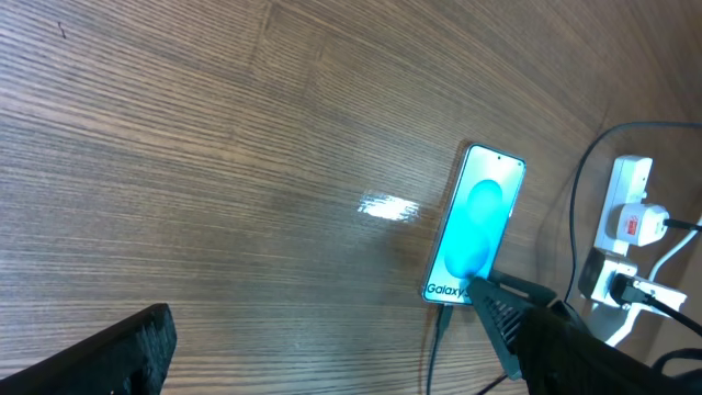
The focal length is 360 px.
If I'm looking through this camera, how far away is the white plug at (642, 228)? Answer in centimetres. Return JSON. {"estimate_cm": 42.8}
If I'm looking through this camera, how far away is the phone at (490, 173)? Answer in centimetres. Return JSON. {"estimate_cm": 31.8}
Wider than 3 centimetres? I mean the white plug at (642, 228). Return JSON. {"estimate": true}
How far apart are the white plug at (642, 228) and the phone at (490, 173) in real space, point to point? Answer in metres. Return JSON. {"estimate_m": 0.260}
